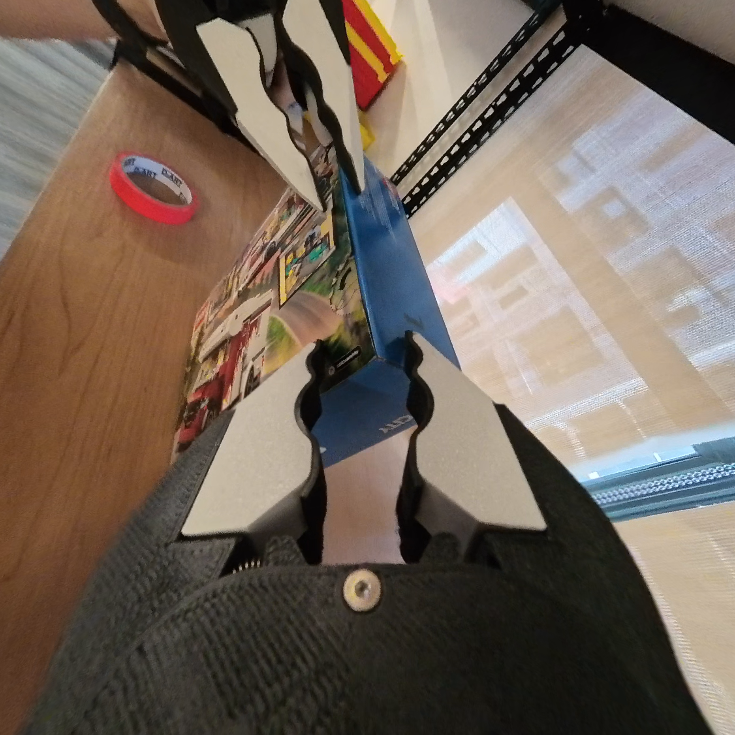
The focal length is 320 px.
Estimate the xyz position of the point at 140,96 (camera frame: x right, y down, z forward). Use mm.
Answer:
(-362, -432, 511)

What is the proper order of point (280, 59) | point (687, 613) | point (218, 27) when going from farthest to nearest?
point (687, 613) → point (280, 59) → point (218, 27)

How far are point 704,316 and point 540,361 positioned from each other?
7.53 inches

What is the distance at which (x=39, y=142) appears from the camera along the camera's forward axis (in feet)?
5.400

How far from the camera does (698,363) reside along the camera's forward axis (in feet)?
1.262

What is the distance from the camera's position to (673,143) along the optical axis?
0.453 metres

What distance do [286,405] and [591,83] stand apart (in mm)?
809

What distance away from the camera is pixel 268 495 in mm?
69

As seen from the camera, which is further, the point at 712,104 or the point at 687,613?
the point at 712,104

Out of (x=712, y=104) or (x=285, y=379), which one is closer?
(x=285, y=379)

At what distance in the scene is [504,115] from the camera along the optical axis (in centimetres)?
68.4

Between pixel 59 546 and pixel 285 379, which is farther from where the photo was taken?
pixel 59 546

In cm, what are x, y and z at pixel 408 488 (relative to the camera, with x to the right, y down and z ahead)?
(1.0, 3.0, 7.8)

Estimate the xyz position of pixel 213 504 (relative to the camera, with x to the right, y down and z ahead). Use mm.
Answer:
(-32, 29, 67)

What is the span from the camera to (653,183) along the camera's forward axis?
18.07 inches

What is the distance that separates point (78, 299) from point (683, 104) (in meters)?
0.799

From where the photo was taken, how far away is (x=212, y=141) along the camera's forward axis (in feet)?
1.922

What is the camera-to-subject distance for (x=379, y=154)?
1.031 m

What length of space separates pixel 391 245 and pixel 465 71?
3.105ft

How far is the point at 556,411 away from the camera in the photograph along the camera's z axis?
19.05 inches

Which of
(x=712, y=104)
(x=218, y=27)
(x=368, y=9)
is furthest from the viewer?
(x=368, y=9)

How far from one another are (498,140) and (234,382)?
0.776m

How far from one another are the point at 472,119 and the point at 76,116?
2422mm
